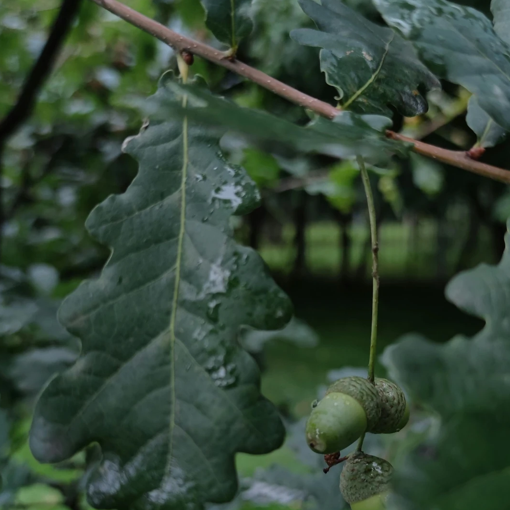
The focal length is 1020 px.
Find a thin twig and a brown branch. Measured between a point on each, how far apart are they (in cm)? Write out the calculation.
Thin twig: at (372, 268), depth ~ 29.6 cm
Brown branch: at (45, 59), depth ~ 56.6 cm
Gap in the image plane ~ 21.5 cm
Depth gap = 56.6 - 29.6 = 27.0 cm
Straight-line distance = sqrt(gap in the image plane**2 + depth gap**2) = sqrt(21.5**2 + 27.0**2) = 34.5 cm
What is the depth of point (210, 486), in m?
0.27
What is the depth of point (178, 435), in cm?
27.6
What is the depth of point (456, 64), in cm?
25.1
